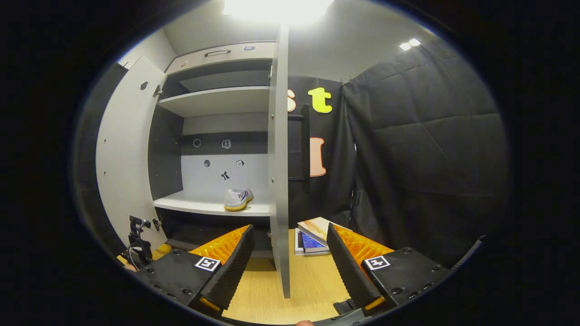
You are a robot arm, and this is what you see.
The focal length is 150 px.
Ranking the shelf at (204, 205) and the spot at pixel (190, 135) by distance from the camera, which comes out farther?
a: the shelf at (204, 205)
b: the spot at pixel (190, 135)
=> b
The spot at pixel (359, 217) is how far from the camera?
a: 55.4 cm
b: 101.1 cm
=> b
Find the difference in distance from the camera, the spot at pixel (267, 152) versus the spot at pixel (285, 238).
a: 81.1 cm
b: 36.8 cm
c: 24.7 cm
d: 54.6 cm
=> d
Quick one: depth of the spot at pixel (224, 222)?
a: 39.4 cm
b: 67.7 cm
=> b
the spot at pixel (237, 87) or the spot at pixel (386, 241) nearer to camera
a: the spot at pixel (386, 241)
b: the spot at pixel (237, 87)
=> b
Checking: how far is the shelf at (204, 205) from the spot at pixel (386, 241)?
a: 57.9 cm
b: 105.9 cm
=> b
